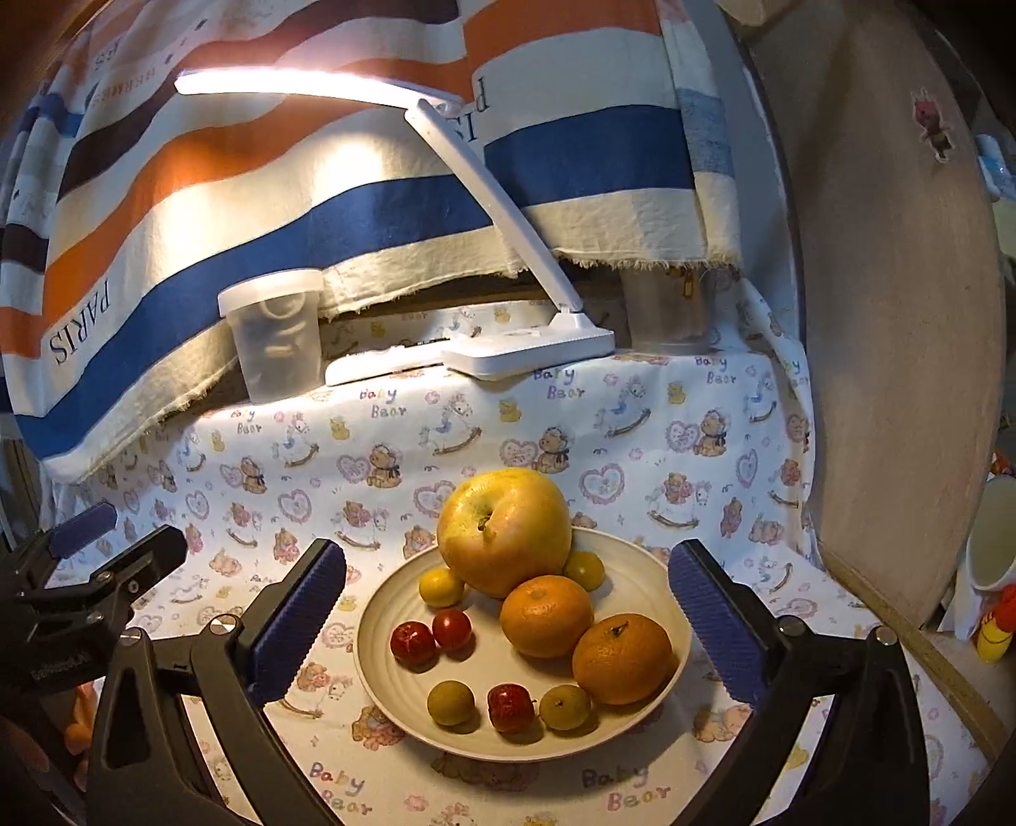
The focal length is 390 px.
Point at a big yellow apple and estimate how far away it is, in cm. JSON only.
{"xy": [506, 523], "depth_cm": 21.6}
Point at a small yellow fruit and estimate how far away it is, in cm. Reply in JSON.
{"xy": [442, 589], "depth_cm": 23.8}
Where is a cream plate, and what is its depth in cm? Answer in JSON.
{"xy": [636, 577], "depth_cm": 23.8}
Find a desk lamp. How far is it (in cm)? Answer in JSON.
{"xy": [569, 337], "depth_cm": 29.1}
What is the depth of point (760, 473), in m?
0.290
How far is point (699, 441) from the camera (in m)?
0.285
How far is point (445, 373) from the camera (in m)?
0.300
